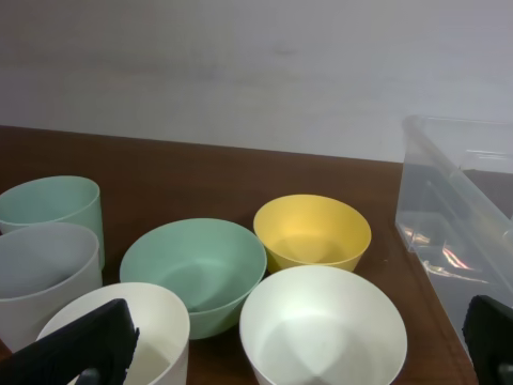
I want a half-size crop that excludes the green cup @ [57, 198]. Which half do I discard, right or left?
left
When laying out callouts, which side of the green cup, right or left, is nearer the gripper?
right
